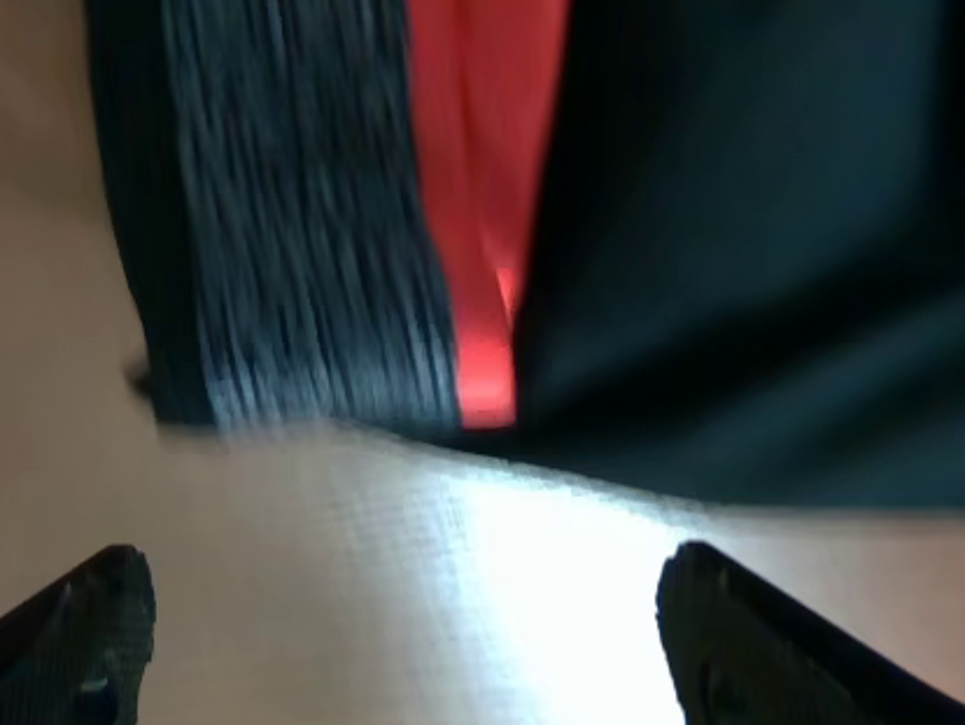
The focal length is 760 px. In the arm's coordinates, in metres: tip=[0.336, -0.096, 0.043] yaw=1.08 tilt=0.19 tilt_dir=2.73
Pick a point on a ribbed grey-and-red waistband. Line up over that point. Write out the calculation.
Ribbed grey-and-red waistband: at (334, 173)
Spot straight below the gripper: (407, 416)
Error right in the picture ≈ -0.012 m
Error up in the picture ≈ 0.048 m
Picture right, in the arm's axes = (cos(yaw), sin(yaw)) = (cos(1.08), sin(1.08)) = (0.471, 0.882)
Picture up, in the arm's axes = (-sin(yaw), cos(yaw)) = (-0.882, 0.471)
Move = error right × picture right + error up × picture up = -0.012 × (0.471, 0.882) + 0.048 × (-0.882, 0.471) = (-0.048, 0.012) m
Target = tip + move = (0.336, -0.096) + (-0.048, 0.012) = (0.288, -0.084) m
Length of the move = √((-0.048)² + 0.012²) = 0.049 m
Lined up already (within 0.02 m)? 0.049 ≥ 0.02, so no
